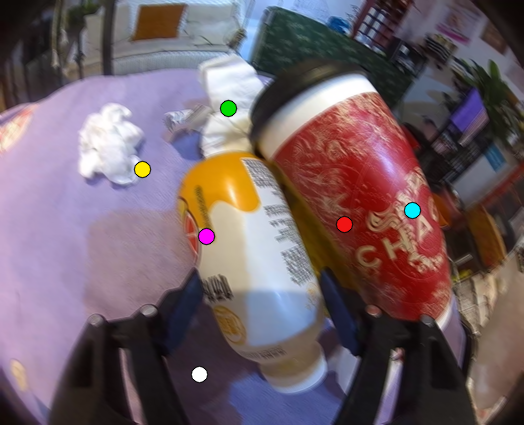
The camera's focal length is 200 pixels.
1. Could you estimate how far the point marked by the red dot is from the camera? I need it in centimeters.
8.7 cm
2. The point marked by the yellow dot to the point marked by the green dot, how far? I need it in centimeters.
8.3 cm
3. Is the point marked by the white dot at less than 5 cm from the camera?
no
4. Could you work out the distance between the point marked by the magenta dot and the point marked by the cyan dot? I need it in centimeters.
9.3 cm
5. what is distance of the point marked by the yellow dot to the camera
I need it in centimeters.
13.6 cm
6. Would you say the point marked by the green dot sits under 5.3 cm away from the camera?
no
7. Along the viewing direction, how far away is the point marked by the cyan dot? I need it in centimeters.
7.1 cm
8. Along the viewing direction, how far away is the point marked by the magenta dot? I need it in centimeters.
8.6 cm
